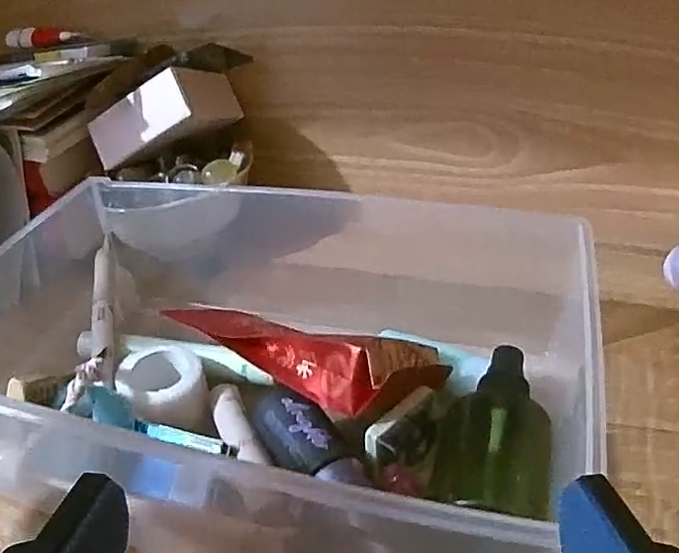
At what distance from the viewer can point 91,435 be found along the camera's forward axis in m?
0.16

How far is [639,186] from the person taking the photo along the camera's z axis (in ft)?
1.13

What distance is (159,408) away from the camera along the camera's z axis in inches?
9.32

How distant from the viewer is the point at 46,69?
12.31 inches

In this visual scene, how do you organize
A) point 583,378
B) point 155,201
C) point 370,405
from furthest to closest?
point 155,201
point 370,405
point 583,378

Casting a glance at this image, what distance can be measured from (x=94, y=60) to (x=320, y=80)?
14.3 centimetres

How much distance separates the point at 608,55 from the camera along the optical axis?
311mm

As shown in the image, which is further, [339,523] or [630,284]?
[630,284]

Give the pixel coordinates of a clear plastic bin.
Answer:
[351, 201]

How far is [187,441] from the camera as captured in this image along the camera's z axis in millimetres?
223

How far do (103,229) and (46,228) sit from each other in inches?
1.79

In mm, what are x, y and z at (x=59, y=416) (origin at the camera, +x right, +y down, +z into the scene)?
(-85, 41, 168)

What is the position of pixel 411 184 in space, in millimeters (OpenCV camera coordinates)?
(47, -60, 394)

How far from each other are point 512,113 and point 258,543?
28.3cm

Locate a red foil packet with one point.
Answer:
[312, 355]

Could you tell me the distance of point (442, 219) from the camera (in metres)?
0.27

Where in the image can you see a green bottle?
[495,439]

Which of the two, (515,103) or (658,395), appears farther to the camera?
(515,103)

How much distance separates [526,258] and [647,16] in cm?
16.7

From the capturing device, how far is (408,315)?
0.30 m
